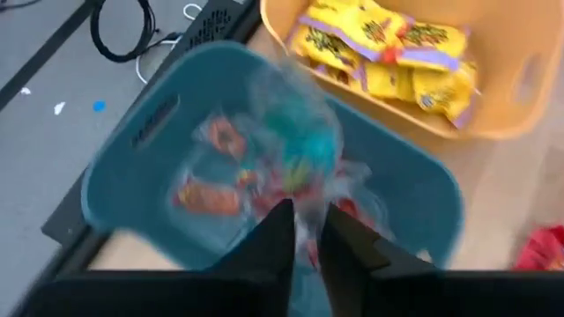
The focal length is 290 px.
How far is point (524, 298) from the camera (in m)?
0.035
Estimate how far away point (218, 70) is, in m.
0.203
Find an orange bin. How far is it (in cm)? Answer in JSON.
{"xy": [515, 25], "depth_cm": 23.1}
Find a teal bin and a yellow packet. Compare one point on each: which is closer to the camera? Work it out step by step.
Teal bin: at (132, 172), depth: about 19.0 cm
Yellow packet: at (434, 42), depth: about 24.4 cm
Depths: 19.0 < 24.4
Closer: teal bin
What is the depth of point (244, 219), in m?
0.228
